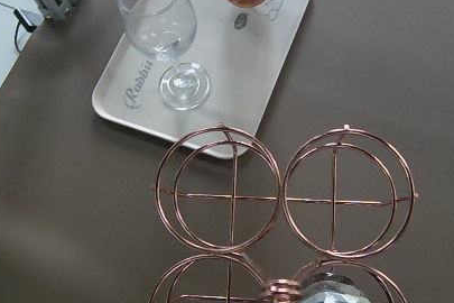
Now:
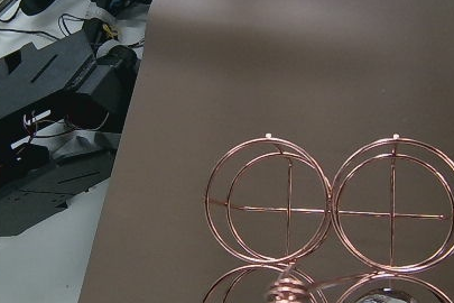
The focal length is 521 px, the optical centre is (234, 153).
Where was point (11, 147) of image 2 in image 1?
out of view
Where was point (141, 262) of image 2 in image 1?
out of view
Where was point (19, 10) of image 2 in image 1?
out of view
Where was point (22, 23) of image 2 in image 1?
out of view
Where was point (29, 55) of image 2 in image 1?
out of view
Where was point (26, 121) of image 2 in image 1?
out of view
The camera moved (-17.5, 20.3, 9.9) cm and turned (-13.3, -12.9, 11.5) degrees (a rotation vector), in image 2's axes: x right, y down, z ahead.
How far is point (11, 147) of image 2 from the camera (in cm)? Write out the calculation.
Match in image 1: out of view, so can't triangulate
Depth ~ 71.5 cm
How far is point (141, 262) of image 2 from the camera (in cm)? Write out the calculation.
Match in image 1: out of view, so can't triangulate
Depth ~ 59.5 cm
